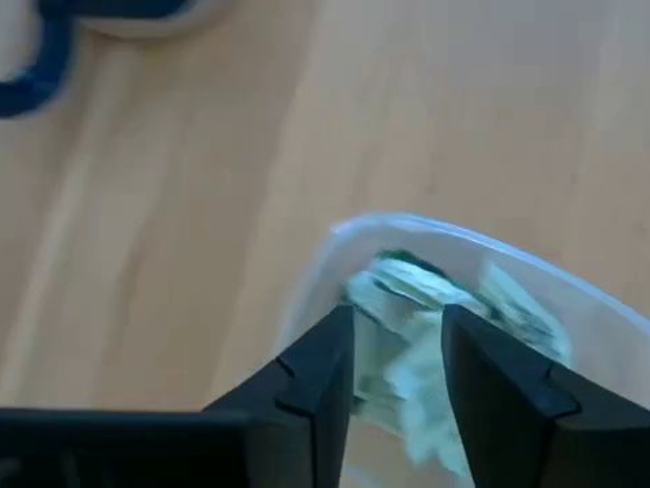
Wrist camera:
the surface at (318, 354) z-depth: 76 millimeters.
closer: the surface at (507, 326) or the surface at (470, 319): The surface at (470, 319).
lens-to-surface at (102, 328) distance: 200 millimeters.
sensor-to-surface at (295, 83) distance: 216 millimeters.
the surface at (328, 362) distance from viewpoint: 74 millimeters.
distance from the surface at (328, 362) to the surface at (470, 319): 36 millimeters.
